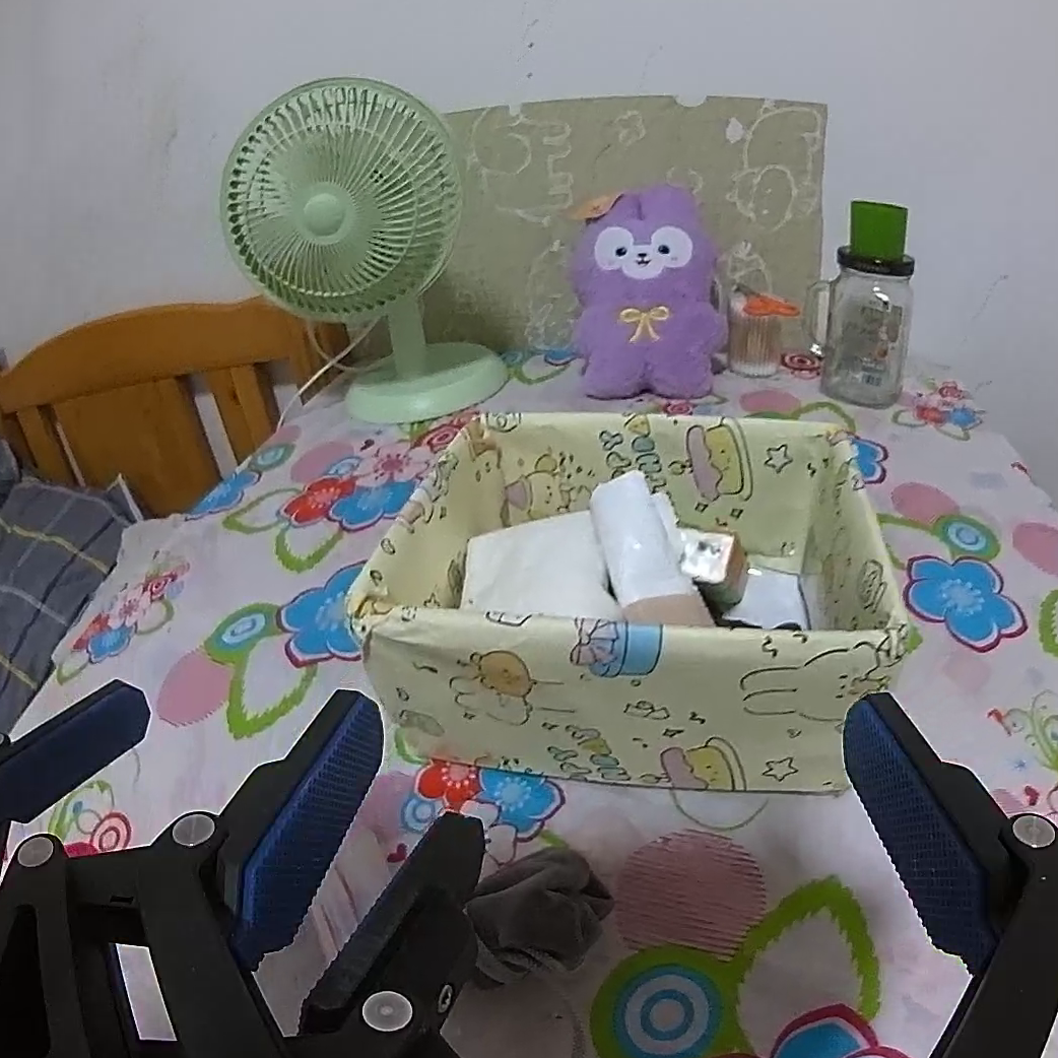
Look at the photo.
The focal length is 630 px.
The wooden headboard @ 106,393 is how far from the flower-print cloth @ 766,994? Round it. About 111 cm apart.
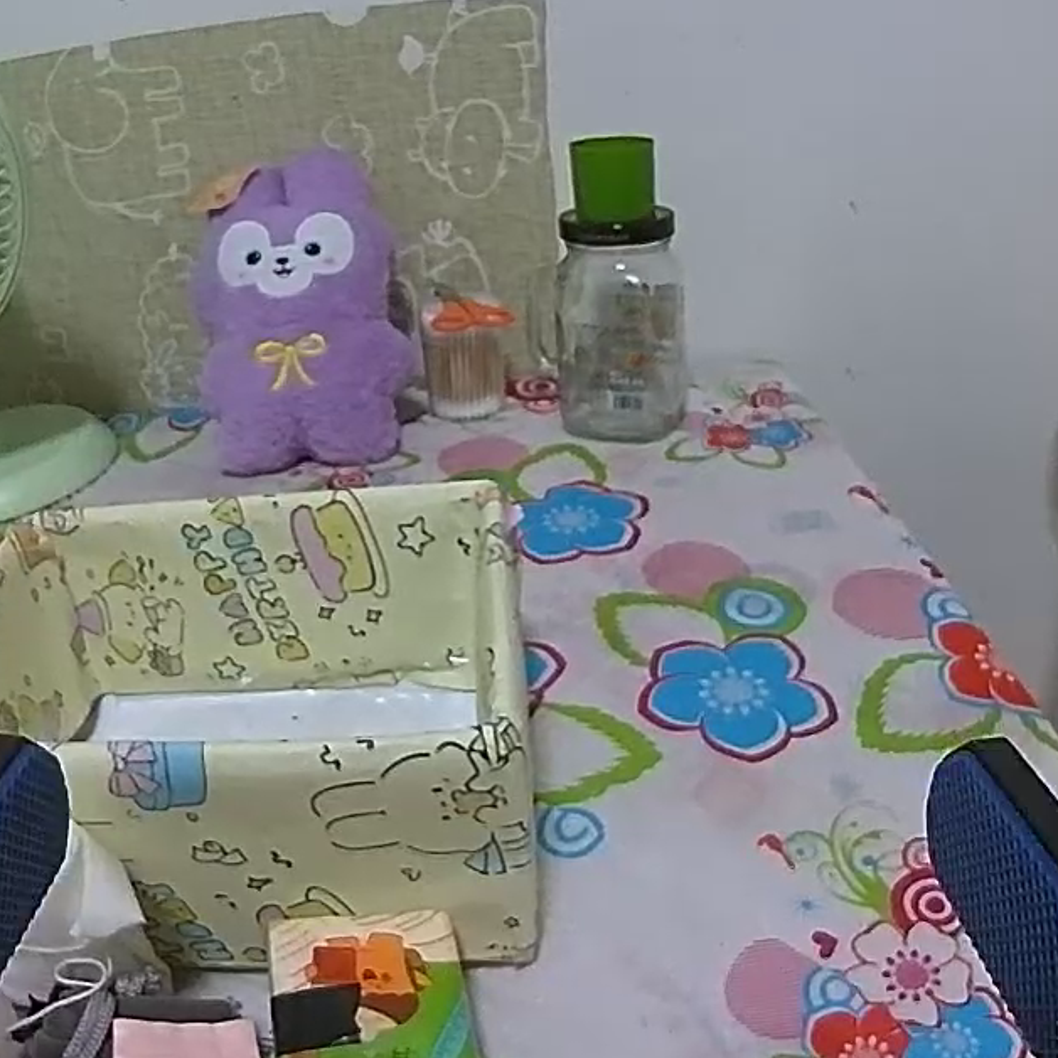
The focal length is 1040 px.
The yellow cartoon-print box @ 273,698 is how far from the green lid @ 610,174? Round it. About 36 cm apart.
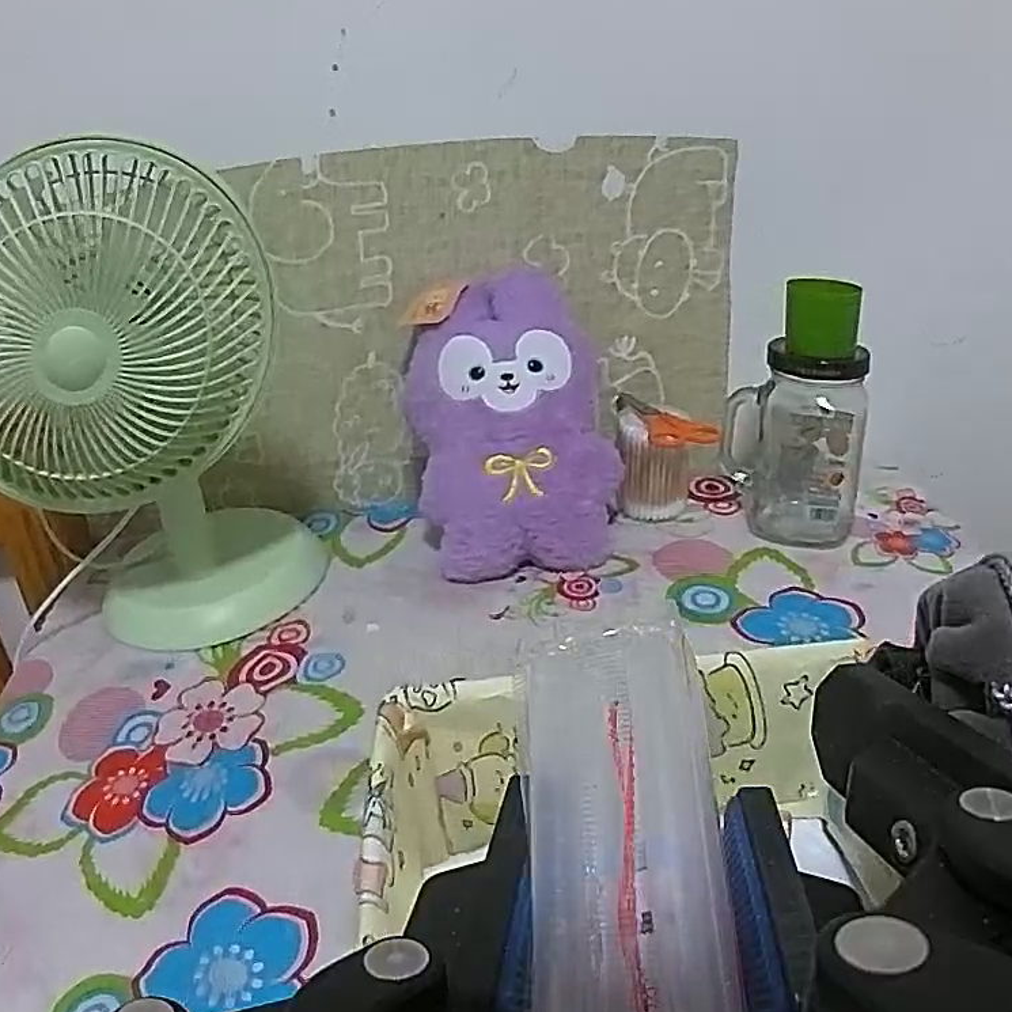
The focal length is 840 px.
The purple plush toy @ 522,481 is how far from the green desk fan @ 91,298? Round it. About 29 cm apart.
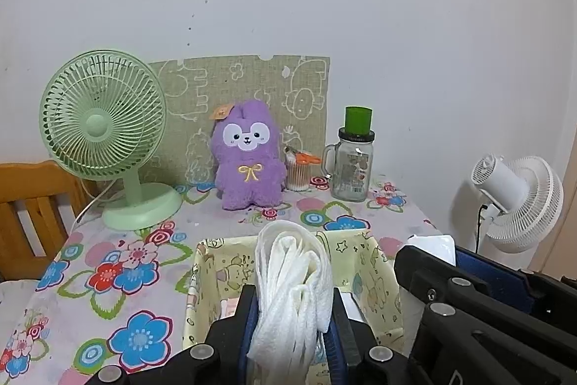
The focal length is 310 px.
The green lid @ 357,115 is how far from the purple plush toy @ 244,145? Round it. About 22 cm apart.
